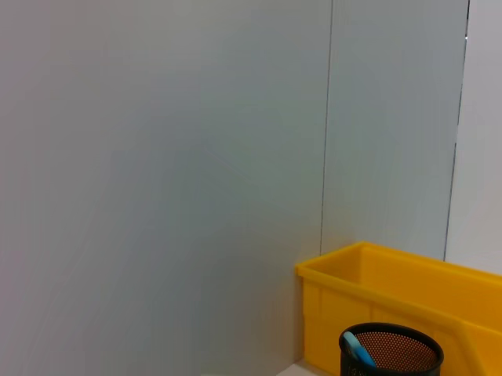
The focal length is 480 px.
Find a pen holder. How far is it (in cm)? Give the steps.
Pixel: (401, 352)
Opposite edges: (340, 349), (441, 349)
Size in pixels = 441 - 340 = 101 px
Actual size ≈ 8.1 cm
Depth = focal length * actual size / size in pixels = 480 * 8.1 / 101 = 38.5 cm
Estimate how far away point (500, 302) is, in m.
0.513
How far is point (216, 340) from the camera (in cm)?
45.8
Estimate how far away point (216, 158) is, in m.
0.424
